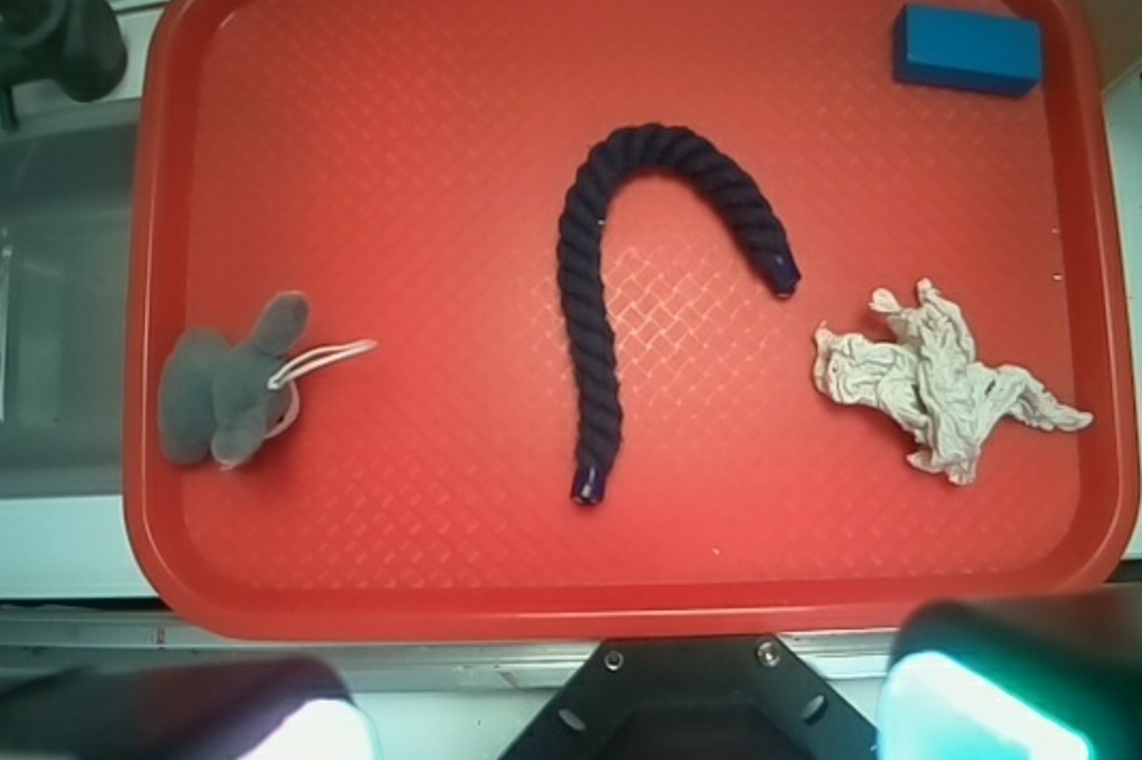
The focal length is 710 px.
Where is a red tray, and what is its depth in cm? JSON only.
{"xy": [628, 573], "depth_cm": 28.6}
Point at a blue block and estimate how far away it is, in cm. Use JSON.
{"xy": [970, 48], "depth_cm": 29.6}
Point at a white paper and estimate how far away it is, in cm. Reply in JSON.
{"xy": [944, 378], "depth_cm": 27.7}
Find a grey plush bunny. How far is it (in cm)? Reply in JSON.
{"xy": [233, 383], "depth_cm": 25.6}
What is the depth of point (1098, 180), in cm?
28.8
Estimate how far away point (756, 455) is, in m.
0.29
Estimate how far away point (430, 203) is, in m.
0.30
